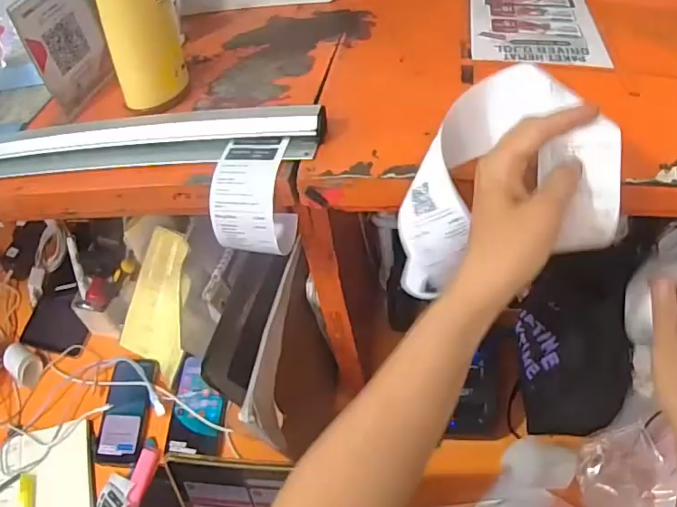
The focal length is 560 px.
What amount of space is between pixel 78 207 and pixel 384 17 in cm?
39.5

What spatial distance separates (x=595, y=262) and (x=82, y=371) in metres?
0.795

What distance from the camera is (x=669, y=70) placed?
1.616 feet

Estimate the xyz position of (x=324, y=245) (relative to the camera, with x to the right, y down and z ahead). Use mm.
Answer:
(-14, -8, 530)

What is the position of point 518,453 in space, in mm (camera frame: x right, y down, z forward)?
(199, 234, 594)

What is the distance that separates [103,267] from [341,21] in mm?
515

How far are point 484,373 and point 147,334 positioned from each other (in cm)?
50.5

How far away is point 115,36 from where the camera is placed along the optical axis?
480 millimetres

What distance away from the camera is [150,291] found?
0.806 m

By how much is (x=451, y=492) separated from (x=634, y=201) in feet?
1.305

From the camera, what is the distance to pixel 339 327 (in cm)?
62.6

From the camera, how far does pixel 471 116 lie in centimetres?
38.9

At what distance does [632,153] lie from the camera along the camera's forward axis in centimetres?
41.1

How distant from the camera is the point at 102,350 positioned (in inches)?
33.64

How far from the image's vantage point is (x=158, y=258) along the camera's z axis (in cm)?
79.5

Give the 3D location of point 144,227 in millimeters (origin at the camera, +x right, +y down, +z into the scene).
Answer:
(-288, -37, 784)

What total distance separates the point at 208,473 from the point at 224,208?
28.4 centimetres

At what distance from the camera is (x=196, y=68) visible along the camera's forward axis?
594 mm
